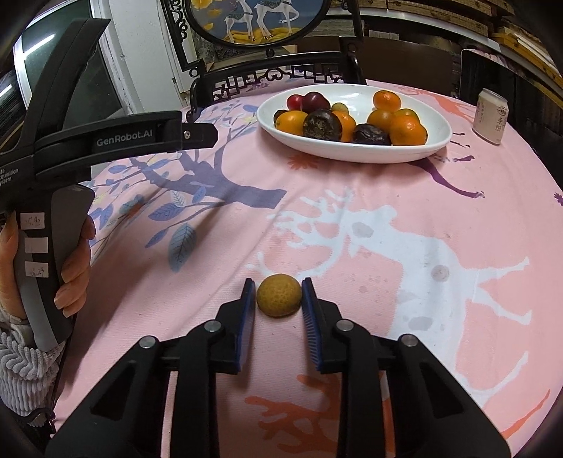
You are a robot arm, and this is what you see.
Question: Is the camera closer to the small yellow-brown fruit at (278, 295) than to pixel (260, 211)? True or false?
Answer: true

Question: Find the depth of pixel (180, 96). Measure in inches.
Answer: 43.3

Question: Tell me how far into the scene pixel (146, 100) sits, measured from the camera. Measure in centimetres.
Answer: 93.5

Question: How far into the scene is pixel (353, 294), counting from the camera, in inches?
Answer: 4.7

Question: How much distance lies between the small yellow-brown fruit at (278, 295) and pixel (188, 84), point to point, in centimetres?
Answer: 150.9

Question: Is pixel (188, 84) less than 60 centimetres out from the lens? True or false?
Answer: false

